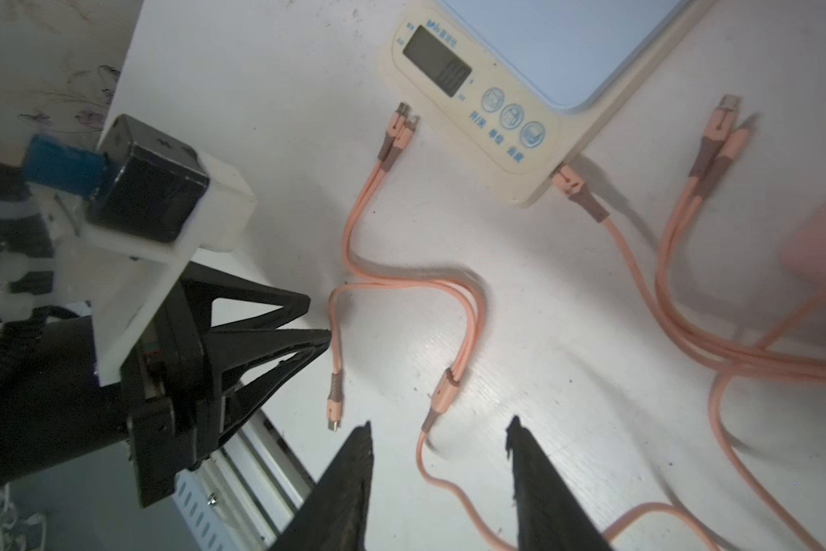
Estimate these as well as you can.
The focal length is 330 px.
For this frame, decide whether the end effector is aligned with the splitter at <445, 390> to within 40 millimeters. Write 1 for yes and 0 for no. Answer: 0
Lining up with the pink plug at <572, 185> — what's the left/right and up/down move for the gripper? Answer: 67 millimeters to the right, then 44 millimeters up.
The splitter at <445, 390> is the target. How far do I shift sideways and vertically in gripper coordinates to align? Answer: 5 millimeters to the right, then 70 millimeters down.
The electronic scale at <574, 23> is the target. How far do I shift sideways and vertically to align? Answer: 62 millimeters to the right, then 109 millimeters up.
